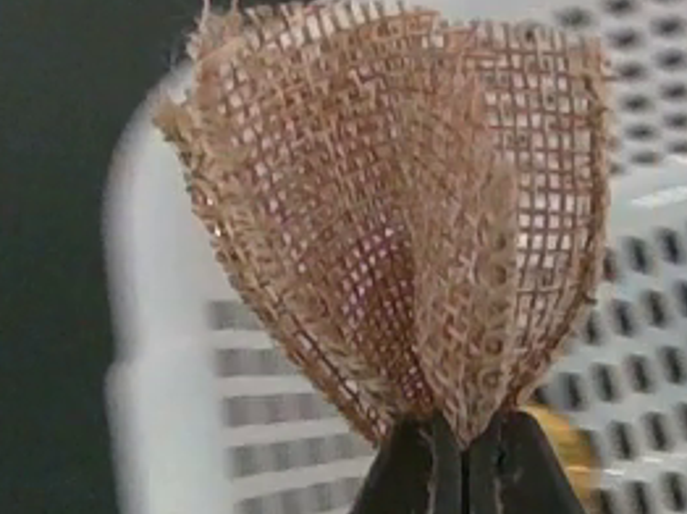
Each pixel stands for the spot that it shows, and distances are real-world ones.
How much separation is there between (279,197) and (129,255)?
0.130 metres

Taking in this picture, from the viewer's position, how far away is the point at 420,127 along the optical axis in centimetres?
9.6

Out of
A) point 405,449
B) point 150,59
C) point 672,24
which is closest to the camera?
point 405,449

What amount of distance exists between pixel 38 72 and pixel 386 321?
0.963 feet

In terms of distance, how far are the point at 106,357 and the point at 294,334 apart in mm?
247

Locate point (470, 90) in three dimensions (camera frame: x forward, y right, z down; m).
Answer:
(0.095, 0.012, -0.016)

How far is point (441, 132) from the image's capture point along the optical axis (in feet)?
0.315

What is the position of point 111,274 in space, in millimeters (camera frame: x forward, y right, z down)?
(340, -74, 5)

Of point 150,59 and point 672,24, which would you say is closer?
point 672,24

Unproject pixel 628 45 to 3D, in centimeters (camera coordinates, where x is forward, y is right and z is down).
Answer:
(23.1, 6.6, -4.9)

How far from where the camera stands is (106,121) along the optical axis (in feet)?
1.148

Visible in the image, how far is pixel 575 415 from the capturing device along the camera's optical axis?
11.33 inches

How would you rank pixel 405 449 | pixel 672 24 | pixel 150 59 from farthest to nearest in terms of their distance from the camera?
pixel 150 59
pixel 672 24
pixel 405 449

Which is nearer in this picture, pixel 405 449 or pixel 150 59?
pixel 405 449

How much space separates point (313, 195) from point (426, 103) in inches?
0.54

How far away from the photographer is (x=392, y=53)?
97 mm

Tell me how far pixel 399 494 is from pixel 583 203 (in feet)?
0.117

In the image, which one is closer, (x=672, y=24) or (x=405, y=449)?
(x=405, y=449)

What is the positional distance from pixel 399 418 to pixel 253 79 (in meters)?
0.035

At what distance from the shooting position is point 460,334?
0.094 metres

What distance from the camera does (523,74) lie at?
97mm

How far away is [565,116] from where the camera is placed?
98 mm

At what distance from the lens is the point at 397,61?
0.318 feet
